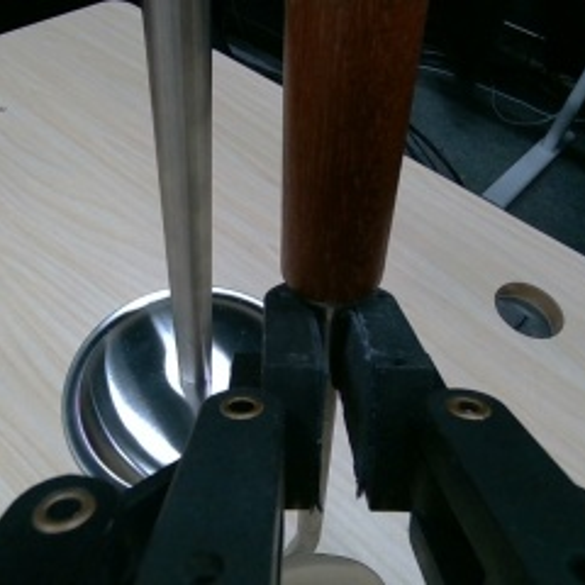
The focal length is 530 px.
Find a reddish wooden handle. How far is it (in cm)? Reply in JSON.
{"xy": [349, 37], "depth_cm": 7.0}
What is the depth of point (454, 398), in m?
0.073
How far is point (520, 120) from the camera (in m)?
1.945
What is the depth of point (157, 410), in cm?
29.8
